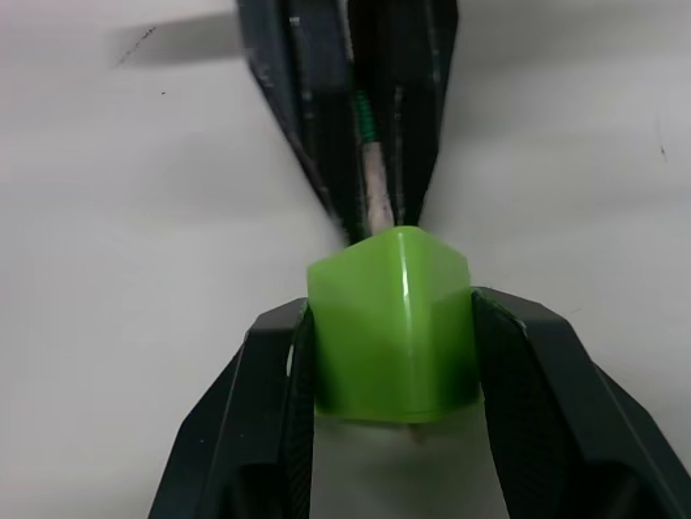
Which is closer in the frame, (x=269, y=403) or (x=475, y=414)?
(x=269, y=403)

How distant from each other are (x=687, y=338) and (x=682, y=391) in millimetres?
10

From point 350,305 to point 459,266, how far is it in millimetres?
21

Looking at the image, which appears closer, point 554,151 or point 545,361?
point 545,361

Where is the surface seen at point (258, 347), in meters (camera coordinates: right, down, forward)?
(-0.013, 0.013, 0.074)

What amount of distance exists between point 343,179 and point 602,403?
5.1 centimetres

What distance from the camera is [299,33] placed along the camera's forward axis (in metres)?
0.082

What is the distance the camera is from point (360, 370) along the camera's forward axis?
0.269 feet

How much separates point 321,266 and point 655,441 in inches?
2.24

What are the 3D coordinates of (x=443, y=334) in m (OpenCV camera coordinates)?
(0.015, 0.012, 0.079)

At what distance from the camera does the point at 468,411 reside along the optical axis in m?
0.089

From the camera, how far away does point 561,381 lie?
0.063 m

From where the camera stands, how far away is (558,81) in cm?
11.3

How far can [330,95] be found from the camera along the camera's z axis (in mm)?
83

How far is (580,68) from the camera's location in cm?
11.4

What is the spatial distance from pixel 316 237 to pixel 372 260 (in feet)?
0.083

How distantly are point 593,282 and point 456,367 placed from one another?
3.7cm

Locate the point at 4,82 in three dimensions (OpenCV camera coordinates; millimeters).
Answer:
(-90, -46, 133)

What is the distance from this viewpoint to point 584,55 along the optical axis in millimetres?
115

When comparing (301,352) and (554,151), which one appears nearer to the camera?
(301,352)

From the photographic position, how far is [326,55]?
0.272 feet
